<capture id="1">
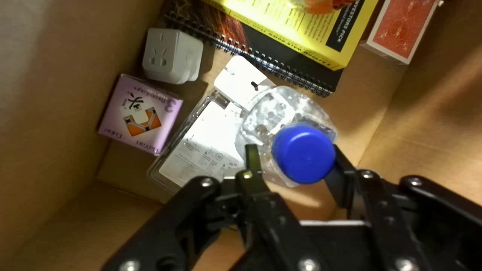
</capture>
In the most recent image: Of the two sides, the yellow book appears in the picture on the right.
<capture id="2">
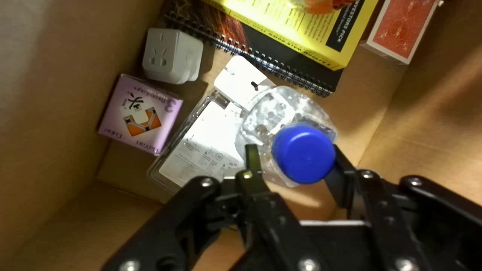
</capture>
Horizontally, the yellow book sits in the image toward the right.
